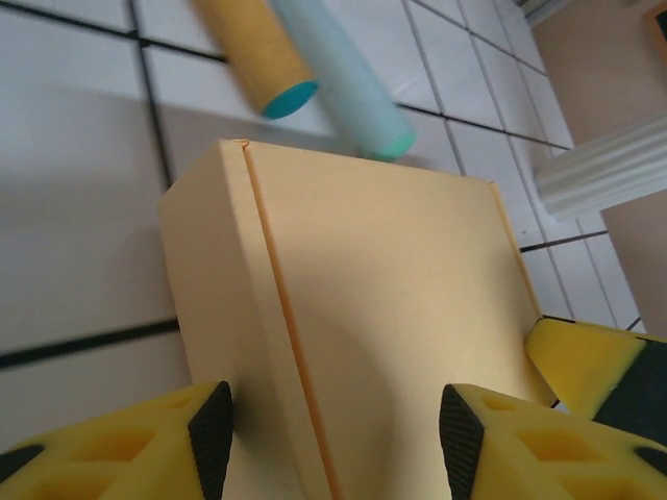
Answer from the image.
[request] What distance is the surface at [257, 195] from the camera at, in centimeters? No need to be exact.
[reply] 10 centimeters
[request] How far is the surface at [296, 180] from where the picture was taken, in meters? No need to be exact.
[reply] 0.10 meters
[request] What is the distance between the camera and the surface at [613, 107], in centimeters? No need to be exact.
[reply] 50 centimeters
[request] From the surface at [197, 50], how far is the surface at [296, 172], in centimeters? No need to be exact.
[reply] 9 centimeters
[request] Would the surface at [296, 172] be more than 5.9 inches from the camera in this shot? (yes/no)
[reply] no
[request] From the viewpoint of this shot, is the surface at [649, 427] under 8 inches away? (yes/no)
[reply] yes
